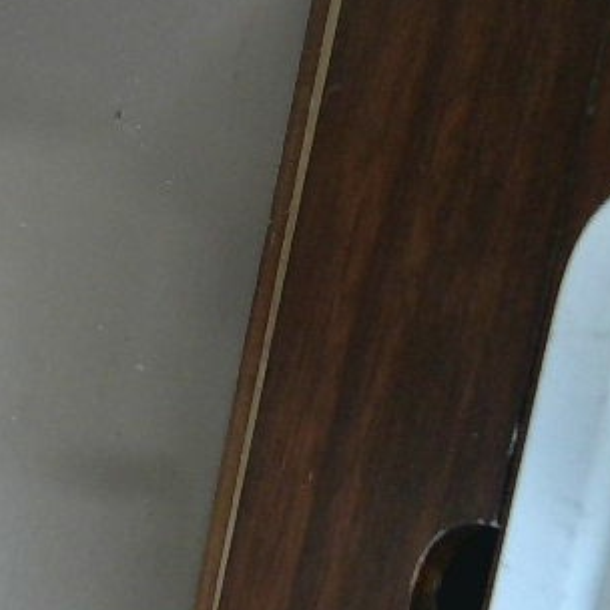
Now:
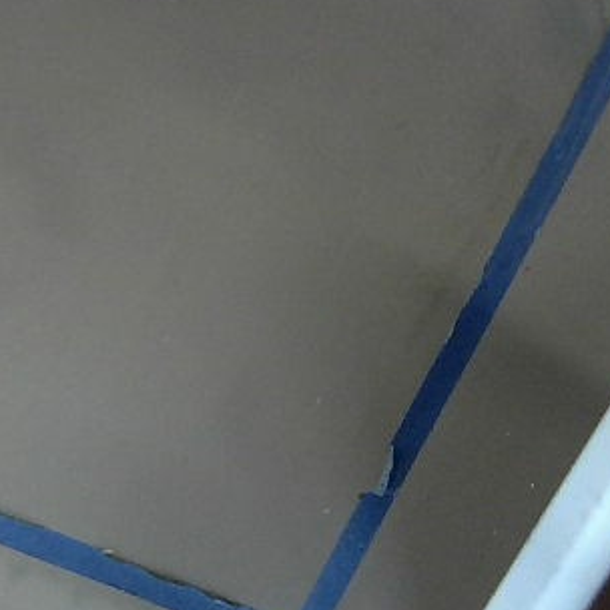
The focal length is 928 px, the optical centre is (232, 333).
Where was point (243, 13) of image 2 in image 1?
out of view
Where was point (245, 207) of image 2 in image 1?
out of view
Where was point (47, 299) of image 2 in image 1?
out of view
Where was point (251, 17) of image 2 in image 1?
out of view
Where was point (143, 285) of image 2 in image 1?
out of view
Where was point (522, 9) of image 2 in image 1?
out of view
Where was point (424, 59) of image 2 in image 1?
out of view
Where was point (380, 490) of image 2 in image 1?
out of view
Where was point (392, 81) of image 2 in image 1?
out of view
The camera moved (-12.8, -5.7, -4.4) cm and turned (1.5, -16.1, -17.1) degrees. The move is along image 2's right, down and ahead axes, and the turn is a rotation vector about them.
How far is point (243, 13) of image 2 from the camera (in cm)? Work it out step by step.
Match in image 1: out of view, so can't triangulate
Depth: about 25.2 cm
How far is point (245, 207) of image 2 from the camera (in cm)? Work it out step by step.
Match in image 1: out of view, so can't triangulate
Depth: about 26.4 cm
